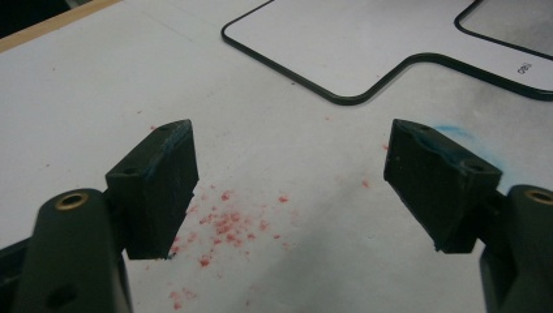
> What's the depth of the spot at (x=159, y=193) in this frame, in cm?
7.9cm
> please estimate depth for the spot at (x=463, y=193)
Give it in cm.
7.3cm
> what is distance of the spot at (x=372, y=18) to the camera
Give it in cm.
24.6cm
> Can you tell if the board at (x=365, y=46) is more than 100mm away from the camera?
yes
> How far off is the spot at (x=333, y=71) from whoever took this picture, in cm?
20.9cm
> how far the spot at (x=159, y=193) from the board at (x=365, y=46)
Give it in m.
0.202m
